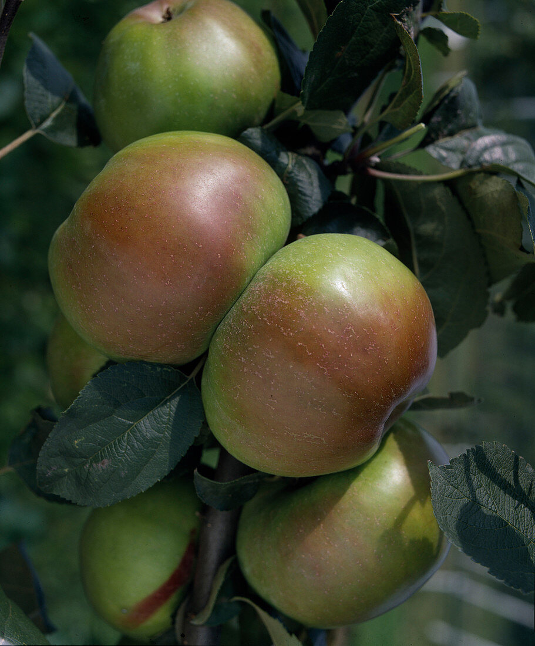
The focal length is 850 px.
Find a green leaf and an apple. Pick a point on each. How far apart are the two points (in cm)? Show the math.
Green leaf: at (438, 252), depth ≈ 32.7 cm
Apple: at (167, 244), depth ≈ 26.2 cm
Offset in the image plane ≈ 9.7 cm
Depth offset = 32.7 - 26.2 = 6.5 cm
Total distance = √(offset in the image plane² + depth offset²) = √(9.7² + 6.5²) = 11.7 cm
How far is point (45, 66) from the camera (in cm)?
33.4
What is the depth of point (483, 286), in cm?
32.9
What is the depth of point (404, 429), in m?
0.311
